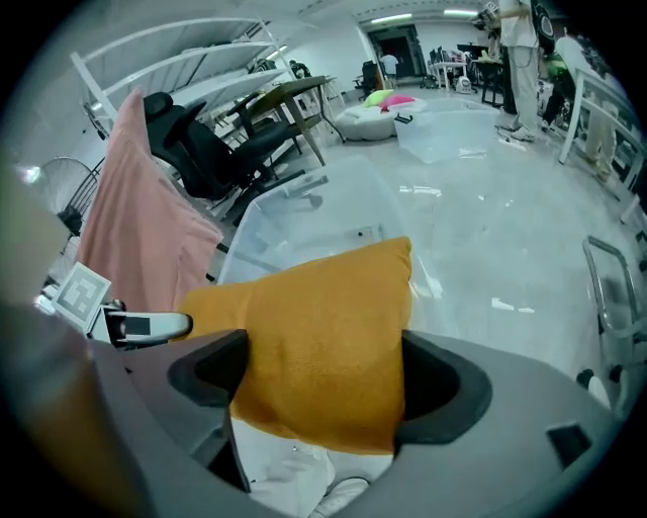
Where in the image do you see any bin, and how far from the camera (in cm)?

(303, 227), 63 centimetres

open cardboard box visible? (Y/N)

N

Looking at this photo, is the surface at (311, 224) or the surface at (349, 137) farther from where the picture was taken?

the surface at (349, 137)

